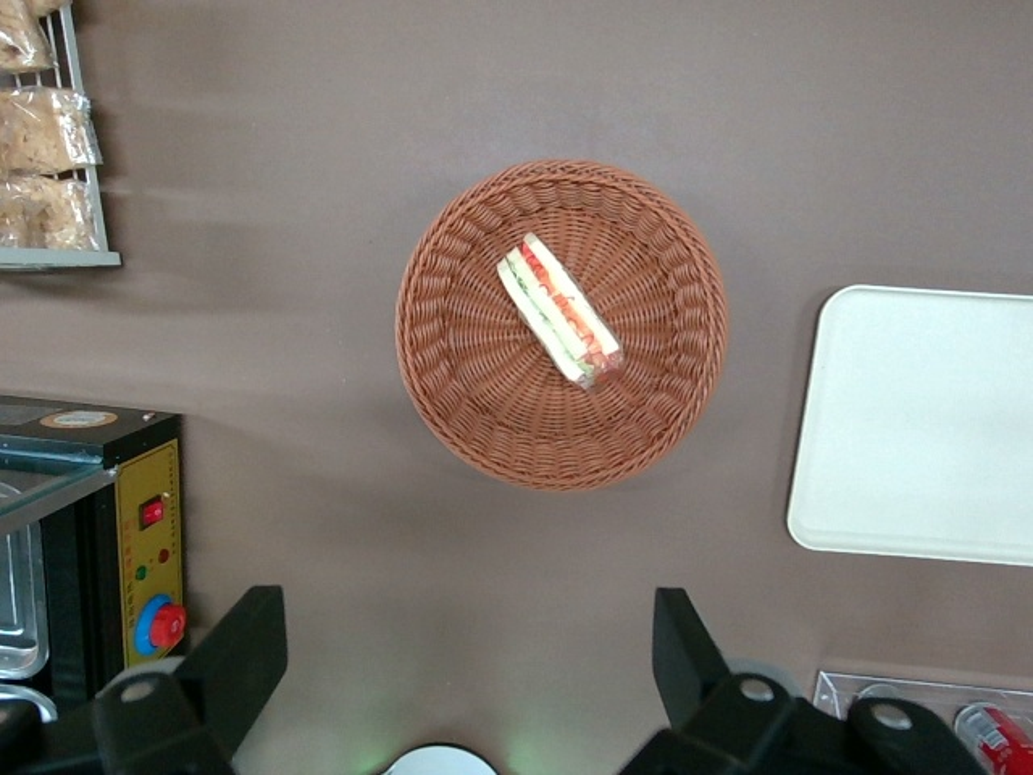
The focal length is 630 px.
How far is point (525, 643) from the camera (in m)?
0.68
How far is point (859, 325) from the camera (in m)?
0.59
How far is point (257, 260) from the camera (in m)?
0.61
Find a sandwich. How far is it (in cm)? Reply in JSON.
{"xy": [557, 312], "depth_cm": 50.9}
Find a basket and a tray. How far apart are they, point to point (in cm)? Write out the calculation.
Basket: at (468, 412), depth ~ 60.8 cm
Tray: at (920, 428), depth ~ 60.9 cm
Offset in the image plane ~ 44.3 cm
Depth offset = 60.9 - 60.8 = 0.1 cm
Distance = sqrt(offset in the image plane**2 + depth offset**2) = sqrt(44.3**2 + 0.1**2) = 44.3 cm
